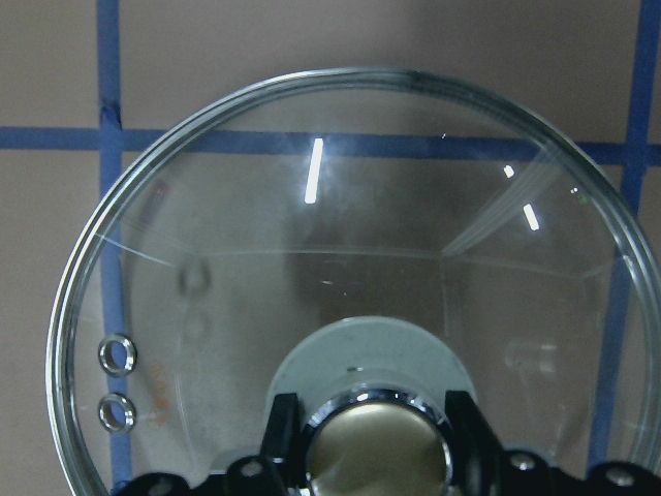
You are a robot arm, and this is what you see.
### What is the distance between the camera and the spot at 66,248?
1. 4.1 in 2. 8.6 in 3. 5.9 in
2

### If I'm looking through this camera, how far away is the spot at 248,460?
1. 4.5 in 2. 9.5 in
1

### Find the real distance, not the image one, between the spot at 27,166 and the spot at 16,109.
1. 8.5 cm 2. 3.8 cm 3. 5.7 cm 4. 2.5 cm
4

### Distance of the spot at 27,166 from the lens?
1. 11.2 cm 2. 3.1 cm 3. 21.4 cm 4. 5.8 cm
3

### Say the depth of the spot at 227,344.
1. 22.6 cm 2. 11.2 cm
1

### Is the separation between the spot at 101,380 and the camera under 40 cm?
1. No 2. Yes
2

